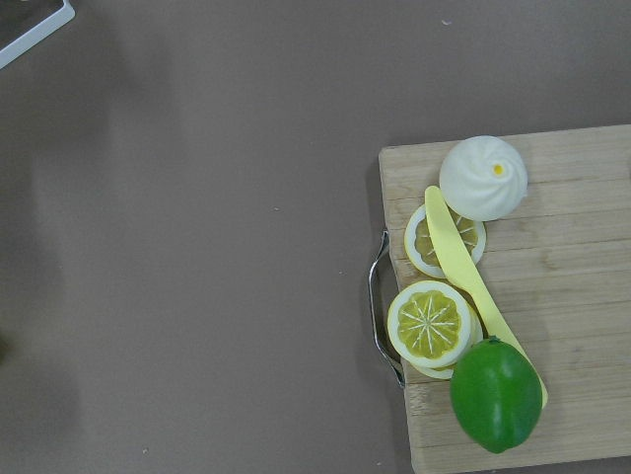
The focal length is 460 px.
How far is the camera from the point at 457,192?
0.312 m

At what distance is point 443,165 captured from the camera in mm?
322

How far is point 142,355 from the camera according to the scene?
1.134 feet

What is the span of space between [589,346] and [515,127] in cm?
17.1

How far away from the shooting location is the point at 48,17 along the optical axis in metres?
0.365

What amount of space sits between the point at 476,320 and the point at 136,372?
25.2 cm

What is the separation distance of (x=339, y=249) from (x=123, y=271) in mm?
166

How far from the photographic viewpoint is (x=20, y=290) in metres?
0.352

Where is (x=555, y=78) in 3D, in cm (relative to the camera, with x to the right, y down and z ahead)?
(18.9, -12.7, 36.0)

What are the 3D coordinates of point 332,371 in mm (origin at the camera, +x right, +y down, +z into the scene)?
(12, 98, 342)

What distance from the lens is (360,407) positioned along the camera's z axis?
0.339 meters

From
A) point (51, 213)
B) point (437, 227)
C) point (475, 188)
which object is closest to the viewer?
point (475, 188)

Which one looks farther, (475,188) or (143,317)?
(143,317)

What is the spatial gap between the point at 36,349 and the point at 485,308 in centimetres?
33.4

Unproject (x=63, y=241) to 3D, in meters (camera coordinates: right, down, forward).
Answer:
(-0.196, 0.001, 0.355)

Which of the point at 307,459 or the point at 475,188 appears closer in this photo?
the point at 475,188

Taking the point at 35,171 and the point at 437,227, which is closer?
the point at 437,227

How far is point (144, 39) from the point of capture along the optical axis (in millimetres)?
370

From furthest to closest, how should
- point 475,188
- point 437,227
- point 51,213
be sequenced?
point 51,213, point 437,227, point 475,188

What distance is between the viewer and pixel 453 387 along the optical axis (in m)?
0.302

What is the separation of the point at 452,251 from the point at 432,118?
0.109 meters

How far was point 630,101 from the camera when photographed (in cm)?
35.7

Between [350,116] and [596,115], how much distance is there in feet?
0.631
